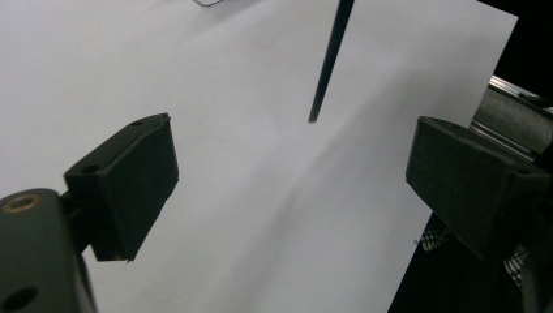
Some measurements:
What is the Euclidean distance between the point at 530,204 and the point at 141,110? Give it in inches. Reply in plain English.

Approximately 9.2 in.

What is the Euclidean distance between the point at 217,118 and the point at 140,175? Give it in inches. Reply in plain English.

Approximately 6.1 in.

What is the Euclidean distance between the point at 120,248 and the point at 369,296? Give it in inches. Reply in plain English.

Approximately 6.0 in.

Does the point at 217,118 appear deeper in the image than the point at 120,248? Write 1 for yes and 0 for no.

1

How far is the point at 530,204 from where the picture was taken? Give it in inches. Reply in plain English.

Around 2.5 in.

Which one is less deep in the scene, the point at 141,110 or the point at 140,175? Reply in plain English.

Should be the point at 140,175.

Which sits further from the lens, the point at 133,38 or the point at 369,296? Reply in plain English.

It's the point at 133,38.

